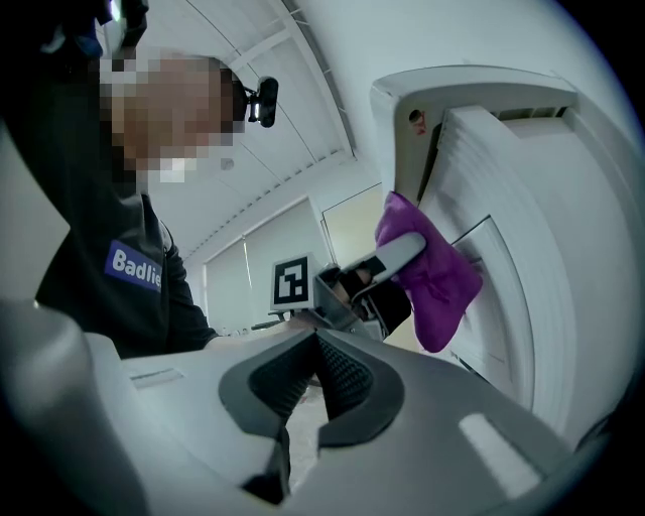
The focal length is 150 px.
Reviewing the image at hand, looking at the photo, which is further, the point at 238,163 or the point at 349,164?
the point at 349,164

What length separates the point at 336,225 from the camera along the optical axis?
1.792m

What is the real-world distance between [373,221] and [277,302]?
62.91 inches

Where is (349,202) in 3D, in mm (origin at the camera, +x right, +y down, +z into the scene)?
(356, -650, 1839)

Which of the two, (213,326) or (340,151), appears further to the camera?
(213,326)

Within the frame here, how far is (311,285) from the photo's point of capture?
0.510 feet

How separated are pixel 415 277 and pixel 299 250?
2498mm

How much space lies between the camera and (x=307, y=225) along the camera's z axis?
265.0 centimetres

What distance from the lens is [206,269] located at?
11.832ft

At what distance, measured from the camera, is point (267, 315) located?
2.558 meters

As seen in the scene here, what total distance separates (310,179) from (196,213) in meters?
2.379

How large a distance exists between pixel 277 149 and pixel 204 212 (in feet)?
6.320

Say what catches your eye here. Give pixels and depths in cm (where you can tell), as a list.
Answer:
- cabinet panel (530,261)
- cloth (435,274): 13.7 cm

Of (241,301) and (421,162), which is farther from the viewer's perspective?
(241,301)

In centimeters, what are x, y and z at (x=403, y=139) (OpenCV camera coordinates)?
(8.1, -11.1, 11.7)

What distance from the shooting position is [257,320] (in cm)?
261.9

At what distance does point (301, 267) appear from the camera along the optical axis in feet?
0.561

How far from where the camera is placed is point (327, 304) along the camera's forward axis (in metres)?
0.153
